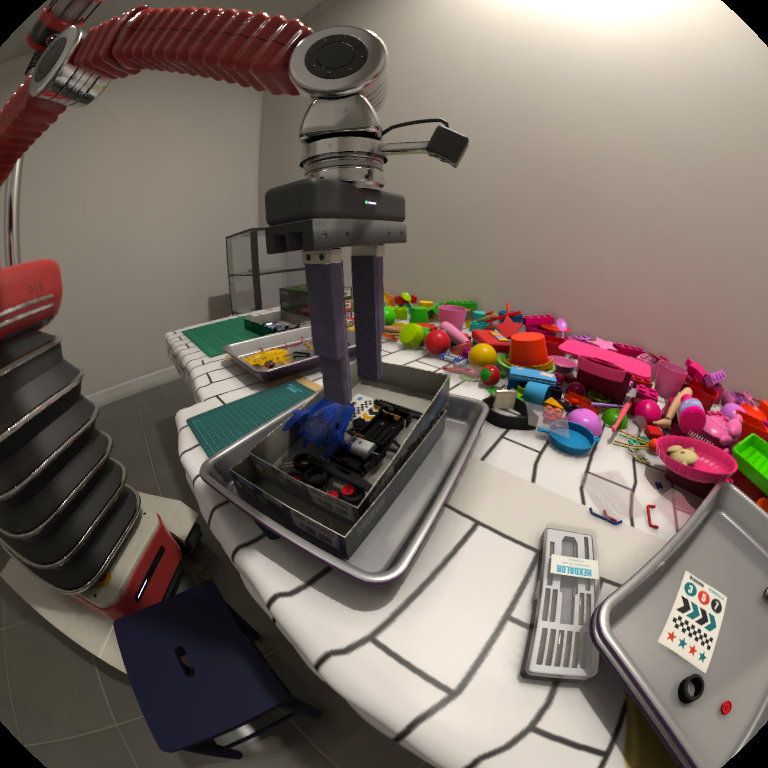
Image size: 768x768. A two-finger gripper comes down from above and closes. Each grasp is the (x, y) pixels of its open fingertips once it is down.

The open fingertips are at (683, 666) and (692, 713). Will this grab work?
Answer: Yes

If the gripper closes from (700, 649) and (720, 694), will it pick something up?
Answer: No

